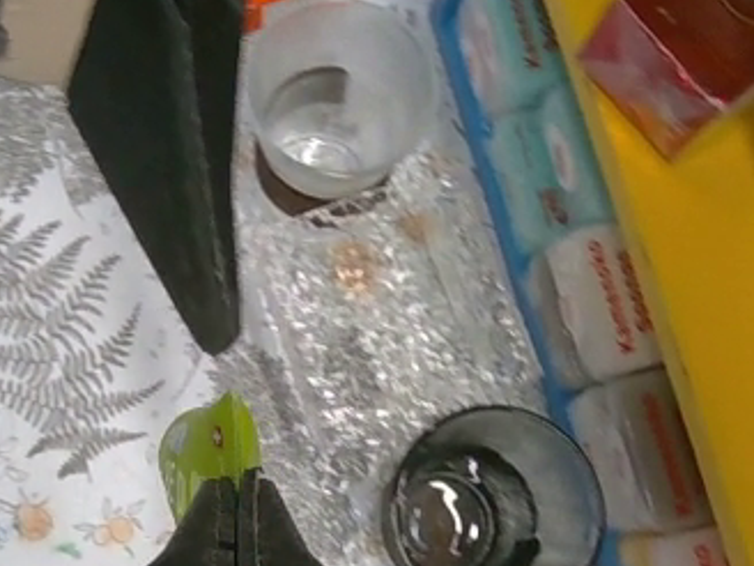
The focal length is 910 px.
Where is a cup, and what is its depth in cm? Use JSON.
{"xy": [343, 95], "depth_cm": 43.9}
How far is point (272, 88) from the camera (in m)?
0.412
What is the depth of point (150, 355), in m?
0.469
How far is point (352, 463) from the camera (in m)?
0.459
